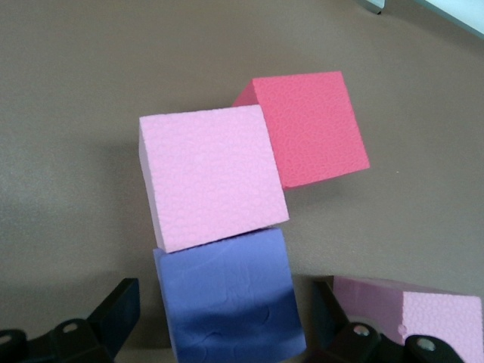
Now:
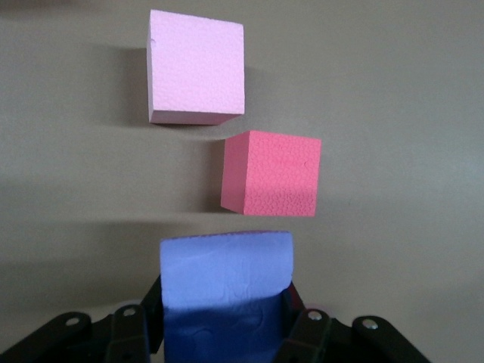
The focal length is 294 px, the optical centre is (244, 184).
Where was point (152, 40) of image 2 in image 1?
[403, 326]
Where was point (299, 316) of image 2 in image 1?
on the gripper
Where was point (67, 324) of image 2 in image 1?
on the gripper
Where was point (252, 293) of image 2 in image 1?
moved
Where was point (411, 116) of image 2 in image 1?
out of view
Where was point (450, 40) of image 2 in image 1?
out of view
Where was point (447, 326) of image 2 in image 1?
out of view
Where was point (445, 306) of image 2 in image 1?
out of view
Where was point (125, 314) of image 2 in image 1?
on the gripper
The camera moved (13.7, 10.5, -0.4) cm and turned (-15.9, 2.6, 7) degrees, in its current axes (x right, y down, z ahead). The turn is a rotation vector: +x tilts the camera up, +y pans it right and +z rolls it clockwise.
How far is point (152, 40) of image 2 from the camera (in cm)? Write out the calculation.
Same point in image 1: (403, 326)
Lens distortion: small
Corrected for the turn = (403, 326) rotated by (15.9, -2.6, -7) degrees = (384, 216)
Parallax in x = 384 − 152 = 232 px
Pixels from centre = 384 − 244 = 140 px
Depth = (focal length × move right − pixels from centre × move ahead) ÷ parallax = (294 × 13.7 − 140 × (-0.4)) ÷ 232 = (4027.8 − (-56)) ÷ 232 = 4083.8 ÷ 232 = 17.6 cm
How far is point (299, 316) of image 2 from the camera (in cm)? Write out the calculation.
Same point in image 1: it moves with the camera, so can't triangulate
Depth by eye ≈ 11.6 cm
